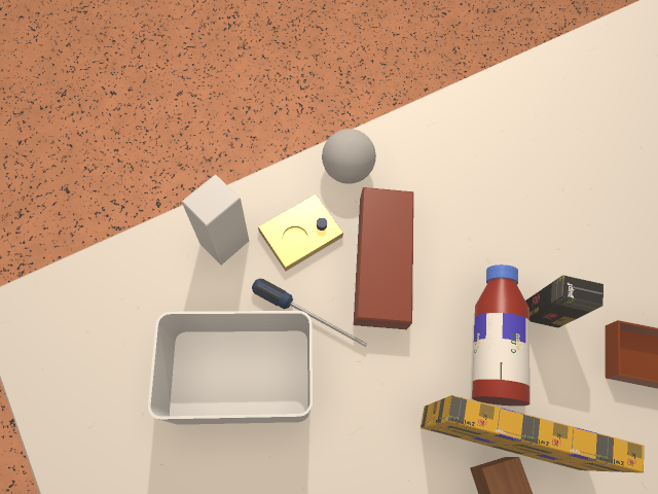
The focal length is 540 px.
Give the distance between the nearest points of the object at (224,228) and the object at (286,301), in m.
0.038
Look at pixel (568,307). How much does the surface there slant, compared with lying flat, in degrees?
90
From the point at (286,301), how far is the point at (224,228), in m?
0.092
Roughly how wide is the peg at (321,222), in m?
0.011
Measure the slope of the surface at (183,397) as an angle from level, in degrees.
0
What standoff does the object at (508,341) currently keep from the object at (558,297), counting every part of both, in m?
0.006
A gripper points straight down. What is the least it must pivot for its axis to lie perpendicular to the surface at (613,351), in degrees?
89
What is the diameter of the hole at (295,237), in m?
0.026
